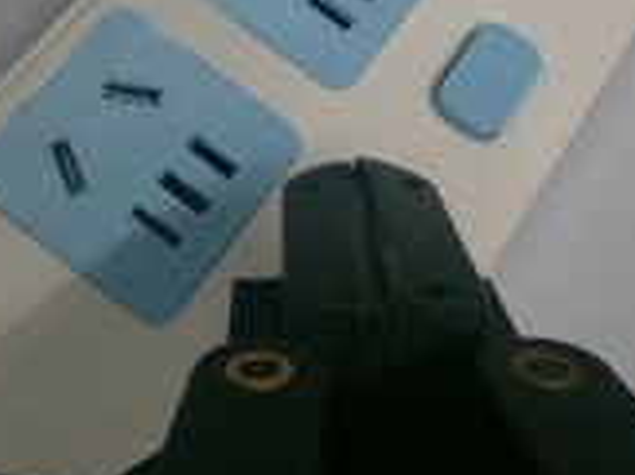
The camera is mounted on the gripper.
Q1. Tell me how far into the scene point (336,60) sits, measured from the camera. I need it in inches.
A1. 4.8 inches

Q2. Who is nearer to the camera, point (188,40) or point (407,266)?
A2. point (407,266)

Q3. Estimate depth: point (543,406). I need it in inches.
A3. 2.7 inches

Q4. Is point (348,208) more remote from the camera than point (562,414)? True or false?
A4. true

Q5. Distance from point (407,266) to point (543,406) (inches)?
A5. 0.8 inches

